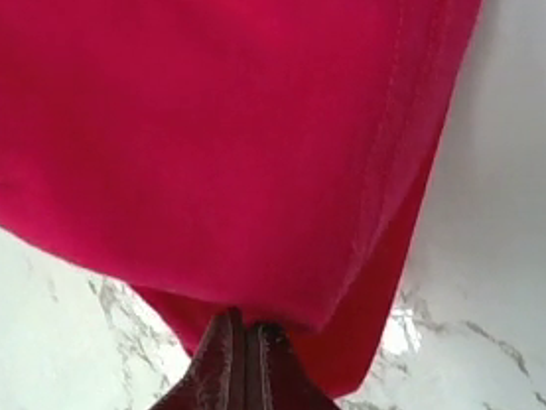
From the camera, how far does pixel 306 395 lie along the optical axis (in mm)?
100

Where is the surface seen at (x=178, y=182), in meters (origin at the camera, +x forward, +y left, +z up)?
(0.172, 0.021, 0.005)

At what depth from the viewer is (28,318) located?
0.222 meters

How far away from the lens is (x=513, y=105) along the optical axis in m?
0.151

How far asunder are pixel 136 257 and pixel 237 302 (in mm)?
28

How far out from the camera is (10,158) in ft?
0.583

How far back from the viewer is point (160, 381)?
21.0 centimetres

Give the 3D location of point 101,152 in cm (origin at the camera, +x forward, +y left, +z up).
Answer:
(17.5, 3.9, 1.2)

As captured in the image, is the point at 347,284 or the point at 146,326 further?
the point at 146,326

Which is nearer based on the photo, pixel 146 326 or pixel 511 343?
pixel 511 343

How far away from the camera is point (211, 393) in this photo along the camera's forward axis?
3.94 inches

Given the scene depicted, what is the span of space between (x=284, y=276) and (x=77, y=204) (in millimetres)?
53

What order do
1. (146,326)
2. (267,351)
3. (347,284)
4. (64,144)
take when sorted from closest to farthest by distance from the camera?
(267,351) < (347,284) < (64,144) < (146,326)

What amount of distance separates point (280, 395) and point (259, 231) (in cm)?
6.7

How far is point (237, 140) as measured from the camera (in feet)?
0.547

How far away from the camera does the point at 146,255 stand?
17.4 cm

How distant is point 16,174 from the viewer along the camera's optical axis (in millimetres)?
178

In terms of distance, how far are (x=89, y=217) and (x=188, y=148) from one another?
28mm

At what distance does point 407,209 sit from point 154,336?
0.268ft

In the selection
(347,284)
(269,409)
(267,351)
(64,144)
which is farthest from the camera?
(64,144)

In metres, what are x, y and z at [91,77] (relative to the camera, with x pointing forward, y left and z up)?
(0.174, 0.041, 0.029)

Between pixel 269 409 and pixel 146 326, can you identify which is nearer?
pixel 269 409

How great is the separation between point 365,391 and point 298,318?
0.044 metres
